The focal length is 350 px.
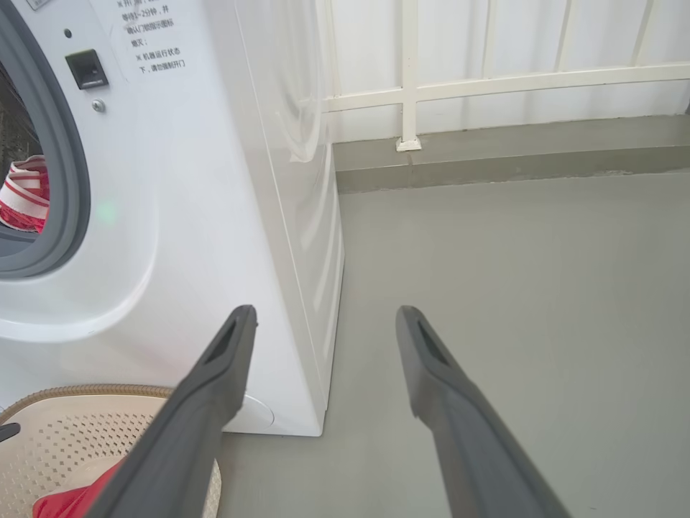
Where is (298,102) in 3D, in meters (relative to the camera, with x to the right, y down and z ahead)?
(-0.055, -0.178, 0.412)

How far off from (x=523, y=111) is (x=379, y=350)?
1004mm

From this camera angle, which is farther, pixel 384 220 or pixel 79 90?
pixel 384 220

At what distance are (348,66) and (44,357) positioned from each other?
1061 millimetres

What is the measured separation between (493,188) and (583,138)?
302 millimetres

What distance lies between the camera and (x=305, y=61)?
0.455 m

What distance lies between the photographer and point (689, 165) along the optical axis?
0.999 m

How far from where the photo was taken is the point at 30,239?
392 mm

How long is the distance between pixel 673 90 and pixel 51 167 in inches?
62.65

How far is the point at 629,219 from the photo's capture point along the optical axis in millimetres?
853

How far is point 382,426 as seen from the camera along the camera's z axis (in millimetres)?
492

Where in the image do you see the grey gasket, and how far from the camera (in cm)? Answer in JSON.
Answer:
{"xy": [62, 180], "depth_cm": 27.1}

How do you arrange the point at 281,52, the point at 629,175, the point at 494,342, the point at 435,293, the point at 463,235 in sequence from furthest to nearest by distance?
1. the point at 629,175
2. the point at 463,235
3. the point at 435,293
4. the point at 494,342
5. the point at 281,52

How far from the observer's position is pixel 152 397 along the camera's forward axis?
1.329 feet

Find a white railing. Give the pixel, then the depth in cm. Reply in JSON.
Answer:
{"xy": [408, 85], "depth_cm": 108.1}

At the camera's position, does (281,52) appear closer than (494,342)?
Yes

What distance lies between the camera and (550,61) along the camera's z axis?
3.543 ft

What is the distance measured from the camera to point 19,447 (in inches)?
15.54

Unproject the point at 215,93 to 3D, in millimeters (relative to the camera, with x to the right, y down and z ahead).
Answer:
(-80, -101, 217)
